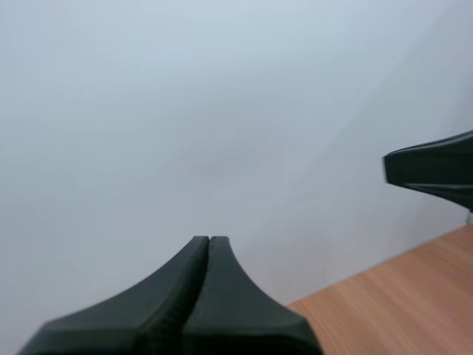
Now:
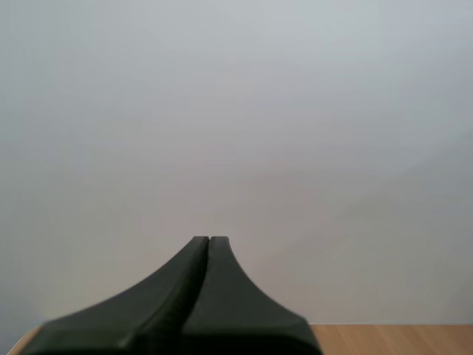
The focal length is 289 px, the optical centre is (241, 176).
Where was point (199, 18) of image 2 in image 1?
[36, 53]
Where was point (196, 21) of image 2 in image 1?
[33, 58]
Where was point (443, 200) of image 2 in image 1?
[373, 164]
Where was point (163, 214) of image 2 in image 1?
[93, 281]
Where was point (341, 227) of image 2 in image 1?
[285, 222]
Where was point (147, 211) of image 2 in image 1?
[72, 285]
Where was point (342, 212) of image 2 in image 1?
[282, 209]
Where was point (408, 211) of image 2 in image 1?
[343, 185]
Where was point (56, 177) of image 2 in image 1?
out of view
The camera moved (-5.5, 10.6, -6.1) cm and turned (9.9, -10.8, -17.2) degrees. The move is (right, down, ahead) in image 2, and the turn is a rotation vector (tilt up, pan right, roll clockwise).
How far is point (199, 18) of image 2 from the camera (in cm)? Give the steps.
Match in image 1: (36, 53)
Lens distortion: small
Without the rotation = (36, 53) rotated by (-9.9, 10.8, 17.2) degrees = (149, 78)
Parallax in y = 78 - 18 = 60 px
Pixels from centre = 78 - 176 = -98 px
Depth = (focal length × move down - pixels from centre × move ahead) / parallax = (289 × 10.6 - (-98) × (-6.1)) / 60 = (3063.4 - 597.8) / 60 = 2465.6 / 60 = 41.1 cm
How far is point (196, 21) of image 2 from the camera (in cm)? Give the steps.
Match in image 1: (33, 58)
Lens distortion: small
Without the rotation = (33, 58) rotated by (-9.9, 10.8, 17.2) degrees = (145, 81)
Parallax in y = 81 - 21 = 60 px
Pixels from centre = 81 - 176 = -95 px
Depth = (focal length × move down - pixels from centre × move ahead) / parallax = (289 × 10.6 - (-95) × (-6.1)) / 60 = (3063.4 - 579.5) / 60 = 2483.9 / 60 = 41.4 cm
